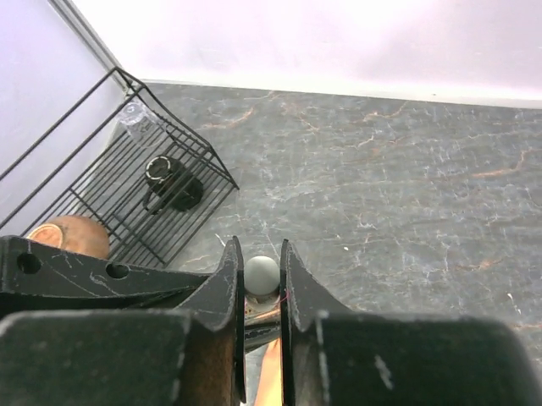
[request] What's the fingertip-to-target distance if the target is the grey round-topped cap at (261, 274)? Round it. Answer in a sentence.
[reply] Distance from the claw tips to the grey round-topped cap at (261, 274) is estimated at 0.02 m.
